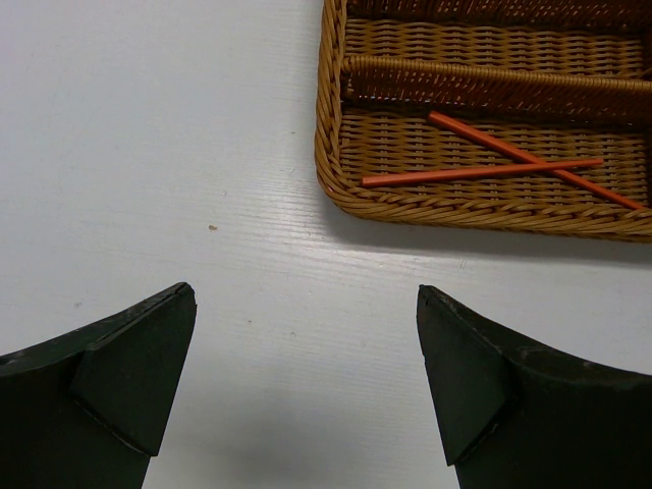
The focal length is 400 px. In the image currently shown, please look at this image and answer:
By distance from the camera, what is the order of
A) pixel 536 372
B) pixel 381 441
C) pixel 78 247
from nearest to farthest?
pixel 536 372 → pixel 381 441 → pixel 78 247

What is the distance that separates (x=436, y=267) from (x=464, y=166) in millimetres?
83

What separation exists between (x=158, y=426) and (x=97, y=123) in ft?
0.98

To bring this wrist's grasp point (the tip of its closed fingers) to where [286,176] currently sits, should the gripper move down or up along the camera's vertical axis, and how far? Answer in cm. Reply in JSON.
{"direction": "up", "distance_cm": 7.5}

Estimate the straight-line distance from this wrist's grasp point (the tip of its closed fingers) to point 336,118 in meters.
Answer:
0.16

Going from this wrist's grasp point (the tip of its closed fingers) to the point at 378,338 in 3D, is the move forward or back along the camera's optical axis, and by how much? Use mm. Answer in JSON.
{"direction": "forward", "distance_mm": 156}

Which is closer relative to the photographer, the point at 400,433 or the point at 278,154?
the point at 400,433

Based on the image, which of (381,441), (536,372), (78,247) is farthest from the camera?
(78,247)

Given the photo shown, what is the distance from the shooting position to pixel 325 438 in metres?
0.30

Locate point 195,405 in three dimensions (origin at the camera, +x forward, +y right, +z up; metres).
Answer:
(0.300, -0.093, -0.119)

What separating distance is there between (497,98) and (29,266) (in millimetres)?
387

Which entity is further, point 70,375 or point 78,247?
point 78,247

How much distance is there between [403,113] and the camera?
1.053ft

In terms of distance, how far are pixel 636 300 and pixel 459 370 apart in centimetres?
29.7

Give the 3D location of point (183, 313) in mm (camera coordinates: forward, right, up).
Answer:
(138, -46, -22)

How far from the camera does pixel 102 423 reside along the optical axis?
0.09 m

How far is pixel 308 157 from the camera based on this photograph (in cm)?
32.6

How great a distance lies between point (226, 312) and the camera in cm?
30.9

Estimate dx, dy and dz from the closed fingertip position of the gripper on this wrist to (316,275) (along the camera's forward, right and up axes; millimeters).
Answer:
(163, 4, -4)

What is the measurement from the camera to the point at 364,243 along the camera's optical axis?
31.6cm

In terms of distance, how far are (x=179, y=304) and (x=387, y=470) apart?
0.776 ft

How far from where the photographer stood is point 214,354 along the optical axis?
12.00 inches

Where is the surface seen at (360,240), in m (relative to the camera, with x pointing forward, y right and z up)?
(0.316, 0.033, 0.006)

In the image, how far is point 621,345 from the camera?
0.30 meters

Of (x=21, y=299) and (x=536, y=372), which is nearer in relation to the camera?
(x=536, y=372)

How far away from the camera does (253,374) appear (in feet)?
0.99

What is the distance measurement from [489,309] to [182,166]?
26.9 centimetres
